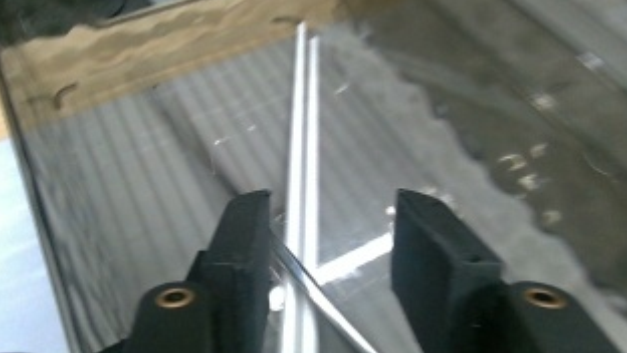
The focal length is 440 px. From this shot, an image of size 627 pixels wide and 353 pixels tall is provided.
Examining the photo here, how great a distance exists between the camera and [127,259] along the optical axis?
18.2 centimetres

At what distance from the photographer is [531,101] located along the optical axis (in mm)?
180

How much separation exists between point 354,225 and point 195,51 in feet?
0.448

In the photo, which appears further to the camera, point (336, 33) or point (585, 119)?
point (336, 33)

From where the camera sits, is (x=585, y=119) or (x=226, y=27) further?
(x=226, y=27)

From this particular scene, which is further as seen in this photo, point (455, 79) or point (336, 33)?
point (336, 33)

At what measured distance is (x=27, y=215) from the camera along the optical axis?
0.622 feet

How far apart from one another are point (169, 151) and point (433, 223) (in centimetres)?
16.0

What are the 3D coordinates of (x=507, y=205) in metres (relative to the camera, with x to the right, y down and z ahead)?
(0.087, 0.013, 0.200)

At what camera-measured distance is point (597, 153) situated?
166mm

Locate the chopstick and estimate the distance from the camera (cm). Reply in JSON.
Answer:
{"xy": [300, 159], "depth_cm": 21.5}

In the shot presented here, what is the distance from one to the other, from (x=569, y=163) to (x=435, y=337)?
0.427 ft

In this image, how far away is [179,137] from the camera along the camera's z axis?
22.0cm

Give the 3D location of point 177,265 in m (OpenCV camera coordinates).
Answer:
(-0.058, 0.038, 0.182)

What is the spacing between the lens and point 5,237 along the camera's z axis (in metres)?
0.183

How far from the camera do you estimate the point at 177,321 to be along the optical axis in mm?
63

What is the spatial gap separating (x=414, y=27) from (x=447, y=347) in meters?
0.169

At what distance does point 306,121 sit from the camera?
0.230 meters
